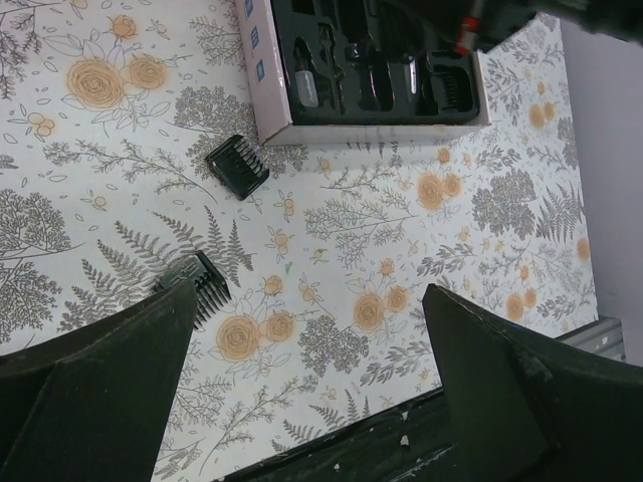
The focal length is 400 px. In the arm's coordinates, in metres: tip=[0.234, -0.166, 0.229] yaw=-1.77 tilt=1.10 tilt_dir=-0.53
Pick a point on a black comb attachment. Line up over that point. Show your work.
Black comb attachment: at (235, 165)
Going straight down, the gripper lands at: (177, 293)
Error right in the image ≈ 0.041 m
Error up in the image ≈ 0.113 m
Image right, in the arm's axes = (cos(yaw), sin(yaw)) = (cos(-1.77), sin(-1.77)) = (-0.198, -0.980)
Image up, in the arm's axes = (-sin(yaw), cos(yaw)) = (0.980, -0.198)
Move = error right × image right + error up × image up = 0.041 × (-0.198, -0.980) + 0.113 × (0.980, -0.198) = (0.103, -0.063) m
Goal = tip + move = (0.234, -0.166) + (0.103, -0.063) = (0.337, -0.229) m
Length of the move = √(0.103² + (-0.063)²) = 0.121 m
Lined up already (within 0.02 m)? 0.121 ≥ 0.02, so no
